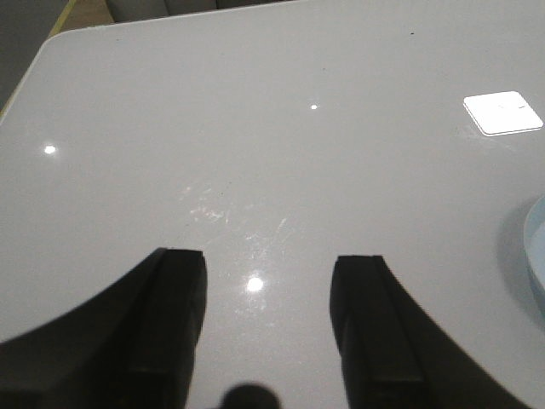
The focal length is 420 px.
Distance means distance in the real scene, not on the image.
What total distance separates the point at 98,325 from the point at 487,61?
0.638 metres

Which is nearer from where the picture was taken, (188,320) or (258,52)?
(188,320)

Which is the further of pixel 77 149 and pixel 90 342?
pixel 77 149

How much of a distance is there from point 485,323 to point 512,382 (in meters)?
0.045

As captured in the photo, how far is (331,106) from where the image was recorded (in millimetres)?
556

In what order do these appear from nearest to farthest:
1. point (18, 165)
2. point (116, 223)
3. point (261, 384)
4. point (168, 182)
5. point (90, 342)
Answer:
1. point (90, 342)
2. point (261, 384)
3. point (116, 223)
4. point (168, 182)
5. point (18, 165)

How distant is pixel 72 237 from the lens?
44.4cm

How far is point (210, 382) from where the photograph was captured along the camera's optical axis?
12.89 inches

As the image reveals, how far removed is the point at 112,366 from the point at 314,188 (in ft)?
1.279

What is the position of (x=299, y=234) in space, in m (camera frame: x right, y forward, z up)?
(0.026, 0.415, -0.049)

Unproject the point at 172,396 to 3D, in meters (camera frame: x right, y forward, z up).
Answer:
(-0.019, 0.079, -0.039)

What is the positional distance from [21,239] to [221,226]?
21.7 cm

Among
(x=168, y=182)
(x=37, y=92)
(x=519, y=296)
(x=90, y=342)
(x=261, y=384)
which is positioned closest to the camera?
(x=90, y=342)

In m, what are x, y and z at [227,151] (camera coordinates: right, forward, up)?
(-0.056, 0.515, 0.042)

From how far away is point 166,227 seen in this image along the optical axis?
0.440 m

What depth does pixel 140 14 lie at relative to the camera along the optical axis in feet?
2.997

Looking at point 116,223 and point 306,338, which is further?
point 116,223

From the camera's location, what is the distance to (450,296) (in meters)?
0.354

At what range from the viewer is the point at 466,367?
0.073m

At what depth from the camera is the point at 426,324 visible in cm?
8.6

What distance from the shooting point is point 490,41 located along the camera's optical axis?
2.041 ft

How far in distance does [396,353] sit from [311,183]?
38.6cm

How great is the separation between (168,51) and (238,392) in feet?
1.843
